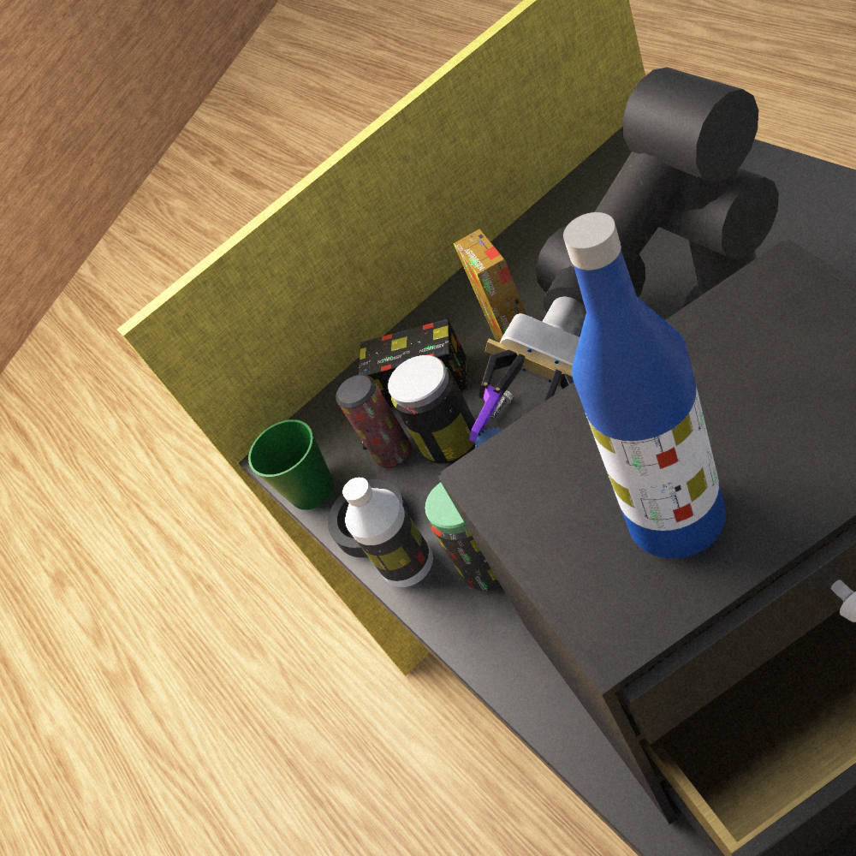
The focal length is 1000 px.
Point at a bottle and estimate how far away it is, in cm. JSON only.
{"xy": [641, 402], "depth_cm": 63.2}
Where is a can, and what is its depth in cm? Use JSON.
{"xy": [373, 420], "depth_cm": 124.8}
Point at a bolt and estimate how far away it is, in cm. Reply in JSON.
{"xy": [503, 401], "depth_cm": 130.8}
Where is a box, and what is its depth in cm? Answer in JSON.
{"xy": [490, 282], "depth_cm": 123.5}
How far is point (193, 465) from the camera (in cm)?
250.1
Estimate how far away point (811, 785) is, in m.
0.81
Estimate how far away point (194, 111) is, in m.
3.70
